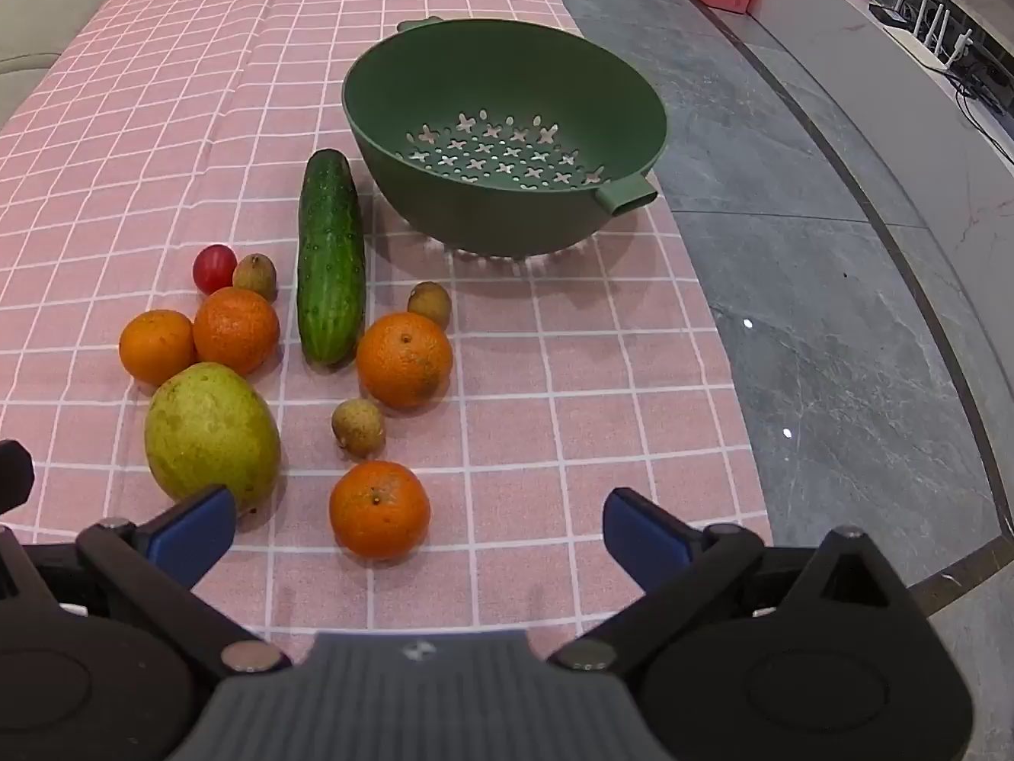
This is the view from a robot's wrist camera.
Can I get the width of the cucumber? Report lengths in centimetres. 3.8
Given the green guava and the green colander, return the one closer to the camera. green guava
How far into the scene is the cucumber, counting from the camera? Report lengths in centimetres. 30.4
Report the point-to-point distance between the green guava at [212, 434] and the green colander at [506, 148]. Report lengths in centimetres. 29.9
How far is it from the red tomato at [214, 268] over to the cucumber at [331, 255]? Report lengths in centimetres. 7.5
